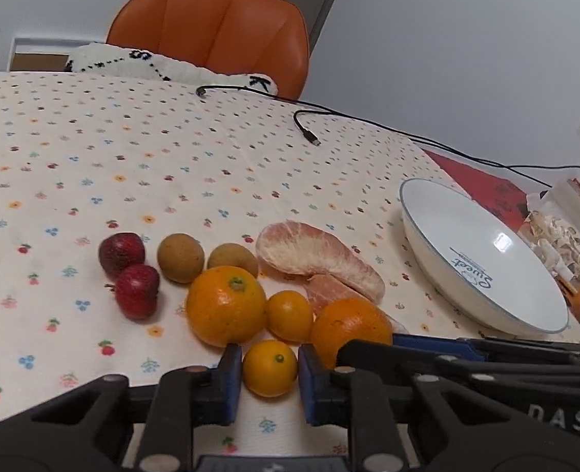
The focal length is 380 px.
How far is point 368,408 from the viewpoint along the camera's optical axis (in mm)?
80

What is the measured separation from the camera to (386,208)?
1.225 feet

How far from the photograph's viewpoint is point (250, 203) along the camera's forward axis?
11.11 inches

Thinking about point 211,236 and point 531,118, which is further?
point 531,118

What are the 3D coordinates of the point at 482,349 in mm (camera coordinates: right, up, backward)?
(96, -54, -166)

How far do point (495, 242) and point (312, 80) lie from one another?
1525 mm

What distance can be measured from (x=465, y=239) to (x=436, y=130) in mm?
891

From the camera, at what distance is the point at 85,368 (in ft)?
0.442

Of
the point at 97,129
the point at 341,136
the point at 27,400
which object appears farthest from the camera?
the point at 341,136

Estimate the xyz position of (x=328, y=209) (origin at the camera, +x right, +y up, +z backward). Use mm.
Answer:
(32, 23, -319)

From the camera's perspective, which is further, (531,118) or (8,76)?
(531,118)

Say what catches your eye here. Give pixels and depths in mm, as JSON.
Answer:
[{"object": "orange chair", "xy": [220, 28], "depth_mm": 810}, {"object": "floral-print tablecloth", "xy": [71, 166], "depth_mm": 237}]

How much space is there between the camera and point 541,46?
0.796m

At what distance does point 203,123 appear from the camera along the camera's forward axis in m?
0.374

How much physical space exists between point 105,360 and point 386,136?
0.560 meters

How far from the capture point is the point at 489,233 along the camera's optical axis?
382mm

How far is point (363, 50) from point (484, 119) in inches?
25.88

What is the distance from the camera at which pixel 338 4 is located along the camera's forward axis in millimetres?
1547
